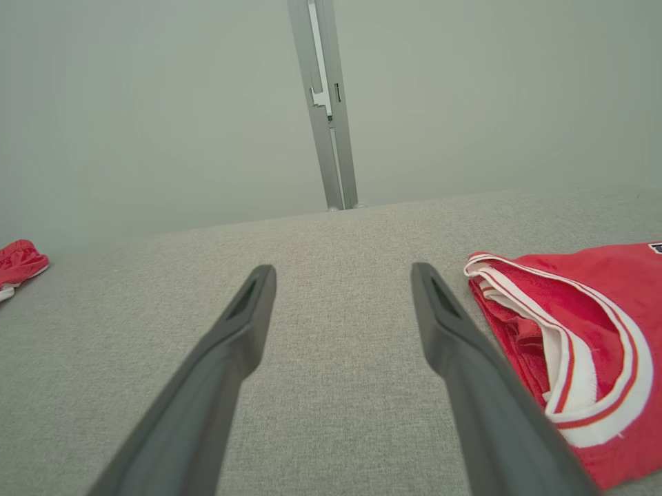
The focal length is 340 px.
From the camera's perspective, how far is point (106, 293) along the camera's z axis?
1.284 ft

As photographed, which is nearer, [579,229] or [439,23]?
[579,229]

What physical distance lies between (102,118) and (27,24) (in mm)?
212

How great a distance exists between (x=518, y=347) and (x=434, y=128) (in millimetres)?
573

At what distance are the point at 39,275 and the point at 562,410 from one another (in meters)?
0.612

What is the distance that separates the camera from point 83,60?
67.0 centimetres

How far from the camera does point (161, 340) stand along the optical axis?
306 millimetres

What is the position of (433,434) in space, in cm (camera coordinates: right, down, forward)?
(6.2, 11.3, 20.5)

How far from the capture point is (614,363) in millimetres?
194

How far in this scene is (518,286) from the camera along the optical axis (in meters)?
0.259

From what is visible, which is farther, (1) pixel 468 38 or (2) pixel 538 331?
(1) pixel 468 38

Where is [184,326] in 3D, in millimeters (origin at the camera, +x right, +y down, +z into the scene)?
(-136, 73, 317)

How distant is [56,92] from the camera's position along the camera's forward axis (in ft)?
2.314

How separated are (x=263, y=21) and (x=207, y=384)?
72.1cm

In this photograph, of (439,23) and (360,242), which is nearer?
(360,242)

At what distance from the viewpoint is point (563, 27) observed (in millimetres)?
583

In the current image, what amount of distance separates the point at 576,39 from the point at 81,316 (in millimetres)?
867

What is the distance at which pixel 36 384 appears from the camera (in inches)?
11.34

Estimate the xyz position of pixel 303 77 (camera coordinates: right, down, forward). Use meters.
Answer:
(-0.054, -0.337, 0.670)

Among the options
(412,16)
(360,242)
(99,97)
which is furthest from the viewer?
(99,97)

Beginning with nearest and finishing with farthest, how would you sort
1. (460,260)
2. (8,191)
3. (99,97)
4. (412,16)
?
(460,260)
(412,16)
(99,97)
(8,191)

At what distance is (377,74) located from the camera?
2.158ft

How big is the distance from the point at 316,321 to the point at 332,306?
0.070 ft
